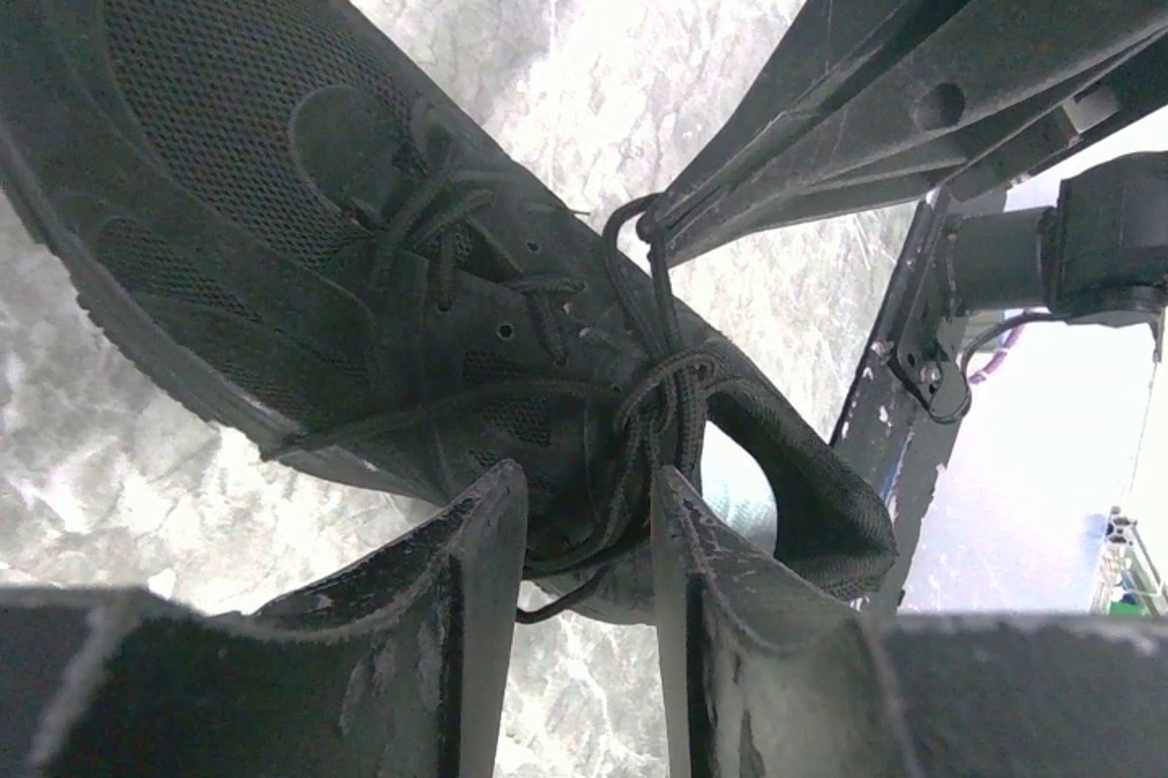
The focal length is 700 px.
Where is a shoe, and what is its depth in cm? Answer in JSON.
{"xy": [333, 268], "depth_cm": 15.6}
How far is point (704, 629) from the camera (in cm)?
7.2
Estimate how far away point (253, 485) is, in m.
0.204
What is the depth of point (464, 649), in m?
0.091
